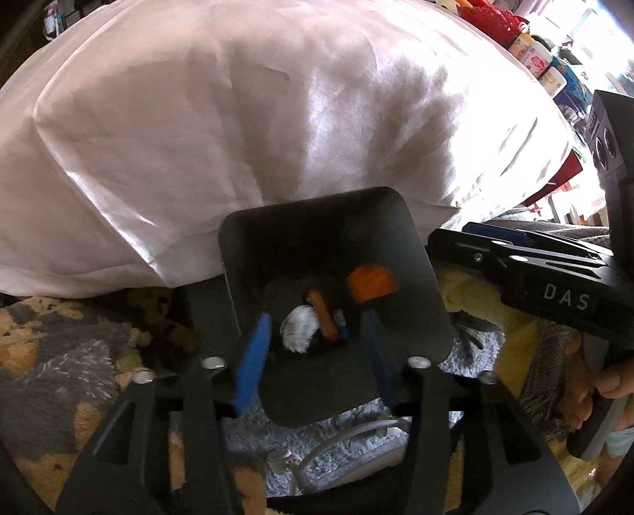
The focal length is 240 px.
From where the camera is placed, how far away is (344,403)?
6.85 inches

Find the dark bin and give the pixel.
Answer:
(337, 221)

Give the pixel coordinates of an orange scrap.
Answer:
(370, 284)

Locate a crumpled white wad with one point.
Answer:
[300,328]

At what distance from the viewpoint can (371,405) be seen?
386 millimetres

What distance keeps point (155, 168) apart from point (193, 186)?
0.04 meters

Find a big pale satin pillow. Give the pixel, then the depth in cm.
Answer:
[237, 118], 11.6 cm

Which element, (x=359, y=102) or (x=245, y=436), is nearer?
(x=359, y=102)

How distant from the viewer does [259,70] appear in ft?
0.30

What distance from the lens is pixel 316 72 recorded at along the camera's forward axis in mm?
99

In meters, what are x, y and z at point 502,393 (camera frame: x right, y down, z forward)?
(0.062, 0.047, 0.054)

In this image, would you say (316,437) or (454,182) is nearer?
(454,182)

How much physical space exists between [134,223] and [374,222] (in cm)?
24.7

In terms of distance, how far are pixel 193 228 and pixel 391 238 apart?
207mm

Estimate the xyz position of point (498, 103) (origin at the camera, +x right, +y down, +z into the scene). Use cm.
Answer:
(14.8, -12.5, 13.0)

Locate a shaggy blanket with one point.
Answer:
(70, 355)

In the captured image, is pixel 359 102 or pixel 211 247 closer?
pixel 359 102

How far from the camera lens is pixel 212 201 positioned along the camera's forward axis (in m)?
0.18

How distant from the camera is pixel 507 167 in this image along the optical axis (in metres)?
0.21

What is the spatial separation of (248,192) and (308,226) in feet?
0.33

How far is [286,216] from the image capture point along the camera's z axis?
24.0cm

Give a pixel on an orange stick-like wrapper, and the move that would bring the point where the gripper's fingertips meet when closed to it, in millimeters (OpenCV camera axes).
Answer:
(322, 317), offset (7, 66, 257)

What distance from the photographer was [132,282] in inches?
8.52
